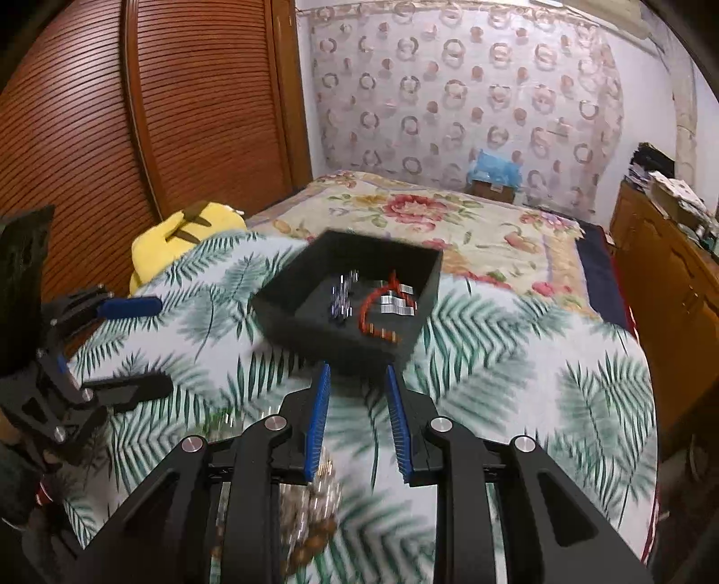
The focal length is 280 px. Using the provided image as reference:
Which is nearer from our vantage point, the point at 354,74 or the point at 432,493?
the point at 432,493

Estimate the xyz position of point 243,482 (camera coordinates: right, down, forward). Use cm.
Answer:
(-2.8, 4.3, 5.3)

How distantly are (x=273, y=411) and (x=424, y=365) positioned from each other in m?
0.129

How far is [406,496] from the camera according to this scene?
14.5 centimetres

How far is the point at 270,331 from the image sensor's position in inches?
9.05

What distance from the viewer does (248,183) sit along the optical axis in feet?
3.528

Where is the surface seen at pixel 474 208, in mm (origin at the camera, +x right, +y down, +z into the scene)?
(514, -418, 1098)

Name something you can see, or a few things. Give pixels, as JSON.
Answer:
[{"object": "slatted wooden wardrobe", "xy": [134, 135]}]

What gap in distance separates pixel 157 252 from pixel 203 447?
68.4 centimetres

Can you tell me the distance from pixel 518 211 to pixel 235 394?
51.05 inches

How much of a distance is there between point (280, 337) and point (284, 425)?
0.159 metres

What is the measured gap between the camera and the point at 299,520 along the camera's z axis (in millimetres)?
126

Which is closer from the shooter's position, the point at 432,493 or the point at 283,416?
the point at 283,416

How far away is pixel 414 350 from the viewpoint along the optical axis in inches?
9.20

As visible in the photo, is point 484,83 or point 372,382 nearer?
point 372,382

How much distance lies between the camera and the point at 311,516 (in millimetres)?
128

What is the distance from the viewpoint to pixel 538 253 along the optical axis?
2.730 ft

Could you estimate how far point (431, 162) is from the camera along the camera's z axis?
1807mm
